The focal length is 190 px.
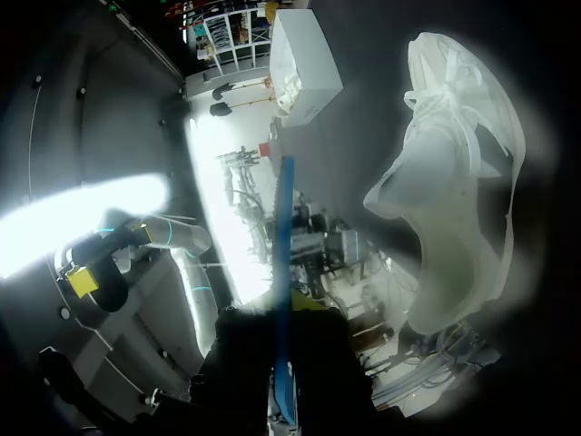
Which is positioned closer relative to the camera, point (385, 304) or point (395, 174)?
point (395, 174)

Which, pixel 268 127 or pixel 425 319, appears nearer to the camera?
pixel 425 319

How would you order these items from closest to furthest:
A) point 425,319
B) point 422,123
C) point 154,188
point 422,123 → point 425,319 → point 154,188

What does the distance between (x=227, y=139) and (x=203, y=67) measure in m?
2.402

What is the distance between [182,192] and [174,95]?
2759 mm

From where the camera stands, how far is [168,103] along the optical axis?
377.0cm

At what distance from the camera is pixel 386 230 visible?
35.6cm

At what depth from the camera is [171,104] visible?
380.7 centimetres

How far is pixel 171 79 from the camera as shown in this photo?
10.866 feet

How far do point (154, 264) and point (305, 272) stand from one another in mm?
2218

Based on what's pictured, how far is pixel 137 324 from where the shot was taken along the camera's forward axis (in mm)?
1604

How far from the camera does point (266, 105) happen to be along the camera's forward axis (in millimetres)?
4136

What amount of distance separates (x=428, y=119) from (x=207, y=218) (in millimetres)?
5051

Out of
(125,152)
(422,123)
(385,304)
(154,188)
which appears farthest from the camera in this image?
(125,152)

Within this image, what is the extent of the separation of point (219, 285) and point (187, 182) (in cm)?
287.3

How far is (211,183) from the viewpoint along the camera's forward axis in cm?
449.9

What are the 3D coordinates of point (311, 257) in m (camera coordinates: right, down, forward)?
(0.418, 0.571, 2.875)

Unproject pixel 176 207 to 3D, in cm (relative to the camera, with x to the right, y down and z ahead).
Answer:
(-270.5, -31.4, 427.1)

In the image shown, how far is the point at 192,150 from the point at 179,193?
3.804 feet

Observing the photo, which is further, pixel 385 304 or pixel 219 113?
pixel 219 113

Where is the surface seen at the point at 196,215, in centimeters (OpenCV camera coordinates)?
(-230.3, -11.4, 466.3)

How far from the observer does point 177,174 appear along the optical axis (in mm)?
4366

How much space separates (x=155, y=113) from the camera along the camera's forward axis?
10.985ft
